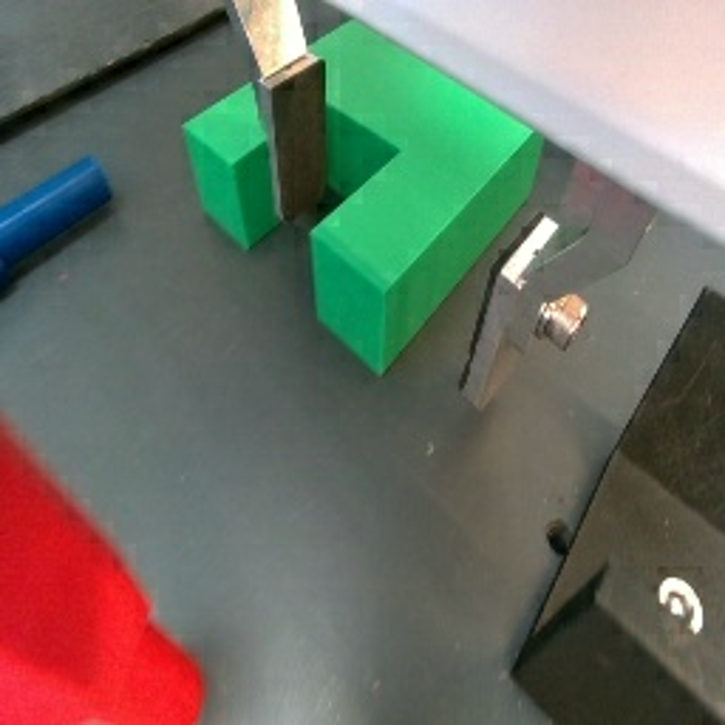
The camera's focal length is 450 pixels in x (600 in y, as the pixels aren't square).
Q: camera to point column 584, row 533 longer than camera to point column 267, row 120? Answer yes or no.
A: no
Q: point column 284, row 482 further from lens than point column 134, row 29
Answer yes or no.
A: no
Q: What distance is point column 465, row 165 from the camera at in inches? Digits only.
A: 6.0
Q: depth of point column 80, row 327
Report lengths in inches. Digits only.
A: 6.2
Q: How far into the scene is point column 389, row 579, counting from the camera in inches? Digits only.
A: 4.6
Q: Now find how far point column 284, row 482 is from point column 267, row 120. Report lengths in inches. Digits only.
A: 3.5
Q: What's the as-the-crow-flies distance from point column 465, row 165 to point column 80, row 327 in inches? Digits only.
A: 5.6
